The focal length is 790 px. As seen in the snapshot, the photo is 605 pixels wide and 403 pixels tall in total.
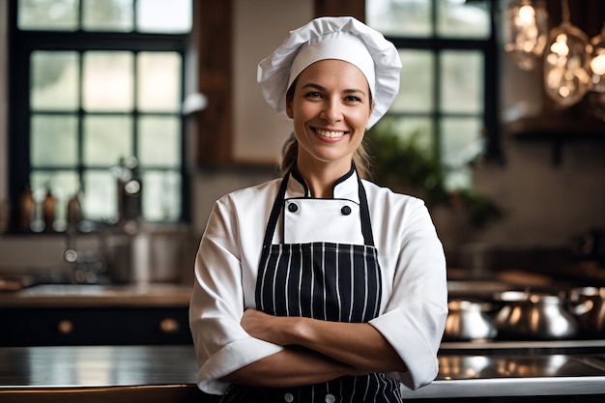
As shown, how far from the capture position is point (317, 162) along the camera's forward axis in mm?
1734

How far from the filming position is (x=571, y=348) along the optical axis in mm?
2152

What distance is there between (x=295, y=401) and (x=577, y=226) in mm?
4045

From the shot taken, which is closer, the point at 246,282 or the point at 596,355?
the point at 246,282

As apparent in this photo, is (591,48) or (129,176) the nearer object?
(591,48)

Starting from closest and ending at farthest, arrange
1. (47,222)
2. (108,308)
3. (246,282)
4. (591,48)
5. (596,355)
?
(246,282)
(596,355)
(591,48)
(108,308)
(47,222)

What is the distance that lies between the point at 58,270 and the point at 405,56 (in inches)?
101

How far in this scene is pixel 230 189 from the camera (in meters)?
4.80

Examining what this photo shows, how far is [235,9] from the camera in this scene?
15.5 ft

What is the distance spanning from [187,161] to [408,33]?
5.45ft

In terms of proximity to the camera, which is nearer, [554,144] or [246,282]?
[246,282]

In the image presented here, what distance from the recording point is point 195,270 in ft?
5.43

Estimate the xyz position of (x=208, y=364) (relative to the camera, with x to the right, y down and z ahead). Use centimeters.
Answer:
(-19, 32, 156)

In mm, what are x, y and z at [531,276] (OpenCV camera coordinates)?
(1295, 427, 4465)

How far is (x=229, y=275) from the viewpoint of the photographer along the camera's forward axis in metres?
1.62

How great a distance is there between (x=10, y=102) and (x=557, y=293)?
3.48 metres

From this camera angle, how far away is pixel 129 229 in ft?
14.0

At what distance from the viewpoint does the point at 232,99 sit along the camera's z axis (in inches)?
185

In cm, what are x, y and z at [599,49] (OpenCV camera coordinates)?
(98, -50, 260)

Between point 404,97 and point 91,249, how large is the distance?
2.22 m

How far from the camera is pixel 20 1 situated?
4.96 metres

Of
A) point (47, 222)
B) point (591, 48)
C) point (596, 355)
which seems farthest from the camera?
point (47, 222)

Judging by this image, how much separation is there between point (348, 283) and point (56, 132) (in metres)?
3.82
